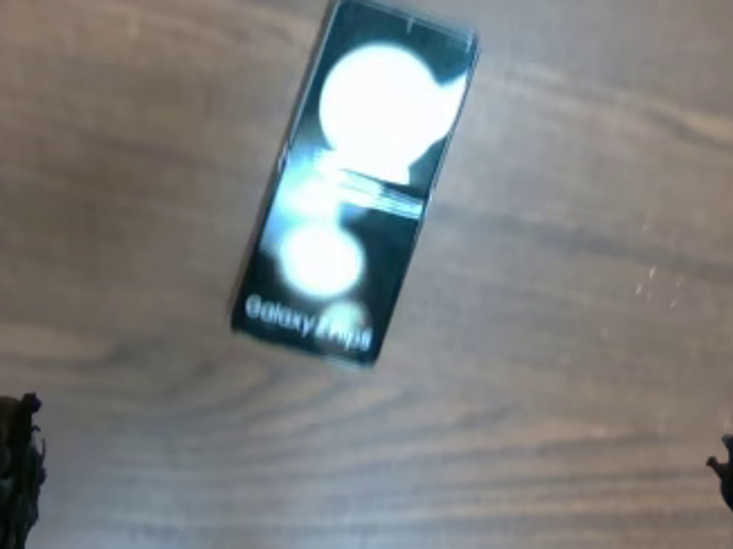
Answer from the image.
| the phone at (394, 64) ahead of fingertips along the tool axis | 253 mm |
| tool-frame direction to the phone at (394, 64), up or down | down |
